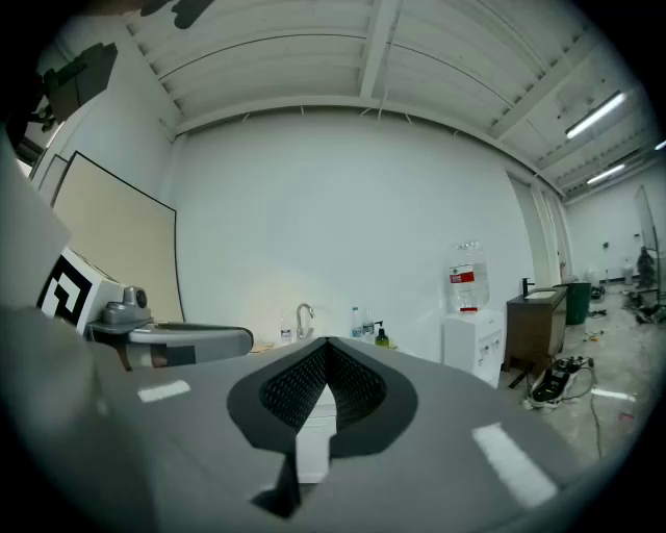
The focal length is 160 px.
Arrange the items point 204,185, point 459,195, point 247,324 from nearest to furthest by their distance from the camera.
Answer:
point 247,324 < point 204,185 < point 459,195

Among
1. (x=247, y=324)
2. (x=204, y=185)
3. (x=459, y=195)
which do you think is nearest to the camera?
(x=247, y=324)

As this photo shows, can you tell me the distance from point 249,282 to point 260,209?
1.613 feet

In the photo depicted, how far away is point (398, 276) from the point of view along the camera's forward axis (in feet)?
3.248

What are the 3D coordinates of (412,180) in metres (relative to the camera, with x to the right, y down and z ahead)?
(0.650, -0.675, 1.113)

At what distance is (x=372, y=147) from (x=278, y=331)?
1567mm

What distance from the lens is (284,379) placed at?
0.200 feet

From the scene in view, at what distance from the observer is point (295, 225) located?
987 mm

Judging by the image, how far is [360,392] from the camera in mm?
67

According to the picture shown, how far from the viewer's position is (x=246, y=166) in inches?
40.59

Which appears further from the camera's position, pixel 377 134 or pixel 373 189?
pixel 377 134

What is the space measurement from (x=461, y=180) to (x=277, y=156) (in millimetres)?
1688

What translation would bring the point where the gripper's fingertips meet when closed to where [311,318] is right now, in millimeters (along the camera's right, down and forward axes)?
(-118, 274, 808)

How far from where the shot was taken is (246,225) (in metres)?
0.964

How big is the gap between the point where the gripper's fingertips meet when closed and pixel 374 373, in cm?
5.1

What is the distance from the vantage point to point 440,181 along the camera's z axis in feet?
3.741

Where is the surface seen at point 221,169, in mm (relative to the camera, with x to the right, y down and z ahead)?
(-909, -772, 1014)

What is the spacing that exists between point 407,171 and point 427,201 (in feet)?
0.994

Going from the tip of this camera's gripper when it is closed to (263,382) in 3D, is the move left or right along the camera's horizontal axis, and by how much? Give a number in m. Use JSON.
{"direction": "left", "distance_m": 0.021}

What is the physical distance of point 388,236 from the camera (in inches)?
40.33

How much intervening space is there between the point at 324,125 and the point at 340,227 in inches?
40.20

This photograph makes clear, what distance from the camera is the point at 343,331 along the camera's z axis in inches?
36.04

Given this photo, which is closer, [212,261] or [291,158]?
[212,261]

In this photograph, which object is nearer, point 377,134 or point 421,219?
point 421,219

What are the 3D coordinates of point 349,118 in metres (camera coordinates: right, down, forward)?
(0.159, -1.390, 1.183)

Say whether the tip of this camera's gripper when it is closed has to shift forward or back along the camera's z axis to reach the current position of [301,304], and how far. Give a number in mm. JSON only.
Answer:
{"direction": "forward", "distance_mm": 808}

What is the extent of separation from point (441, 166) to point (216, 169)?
2000 millimetres
